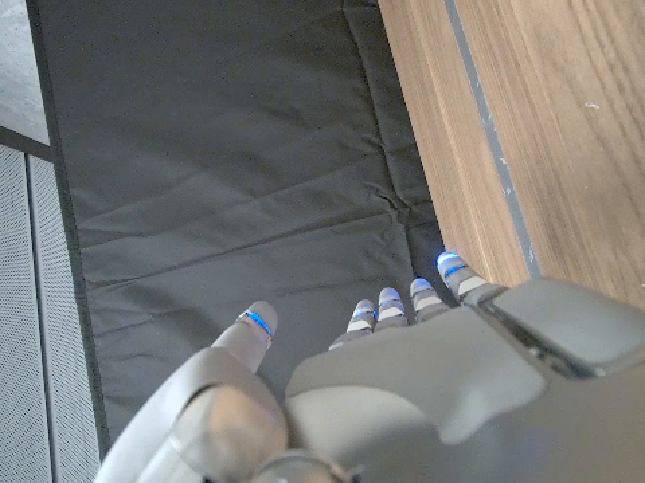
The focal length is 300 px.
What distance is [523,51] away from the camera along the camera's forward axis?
0.190 m

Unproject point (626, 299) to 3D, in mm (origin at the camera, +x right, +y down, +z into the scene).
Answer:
(153, 27, 149)

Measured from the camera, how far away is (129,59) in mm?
729

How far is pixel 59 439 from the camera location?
1.191 m

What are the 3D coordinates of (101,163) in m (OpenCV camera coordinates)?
(-0.536, -0.174, 0.731)

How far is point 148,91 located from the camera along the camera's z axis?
2.335 ft

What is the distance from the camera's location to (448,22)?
0.291m

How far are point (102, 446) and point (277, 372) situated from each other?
48.0cm

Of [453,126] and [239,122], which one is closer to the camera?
[453,126]

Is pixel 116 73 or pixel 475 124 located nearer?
pixel 475 124

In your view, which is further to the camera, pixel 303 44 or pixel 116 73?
pixel 116 73

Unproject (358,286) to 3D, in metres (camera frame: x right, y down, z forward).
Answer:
(0.069, 0.082, 0.579)

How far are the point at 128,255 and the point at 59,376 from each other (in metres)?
1.011

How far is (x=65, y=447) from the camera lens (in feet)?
3.926

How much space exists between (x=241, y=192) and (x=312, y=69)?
27.6 centimetres

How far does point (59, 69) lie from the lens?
0.776 m

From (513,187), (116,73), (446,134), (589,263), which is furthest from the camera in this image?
(116,73)

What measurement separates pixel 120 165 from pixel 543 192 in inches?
32.51

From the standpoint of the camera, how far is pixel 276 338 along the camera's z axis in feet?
2.010

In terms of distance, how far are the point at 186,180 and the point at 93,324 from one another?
1.305 feet

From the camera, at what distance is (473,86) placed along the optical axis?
0.879 feet

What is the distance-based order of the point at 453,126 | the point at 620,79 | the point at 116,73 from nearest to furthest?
the point at 620,79, the point at 453,126, the point at 116,73

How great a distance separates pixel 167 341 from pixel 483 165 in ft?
2.259
